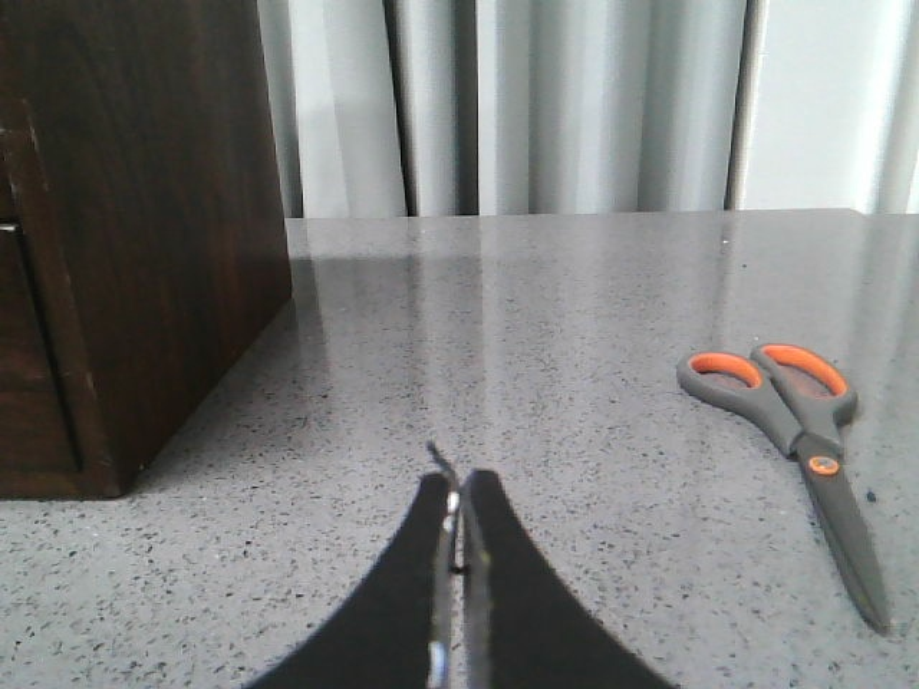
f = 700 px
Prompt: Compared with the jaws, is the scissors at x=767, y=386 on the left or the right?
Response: right

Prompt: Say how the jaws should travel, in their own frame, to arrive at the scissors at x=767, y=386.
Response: right by 147 millimeters, then down by 73 millimeters, then forward by 205 millimeters

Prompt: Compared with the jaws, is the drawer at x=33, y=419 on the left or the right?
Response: left

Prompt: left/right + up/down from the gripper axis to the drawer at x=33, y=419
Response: left by 161 millimeters, then down by 55 millimeters

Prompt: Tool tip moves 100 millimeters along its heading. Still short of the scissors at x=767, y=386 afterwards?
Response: yes

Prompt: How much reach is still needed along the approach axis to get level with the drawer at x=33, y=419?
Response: ~142 millimeters

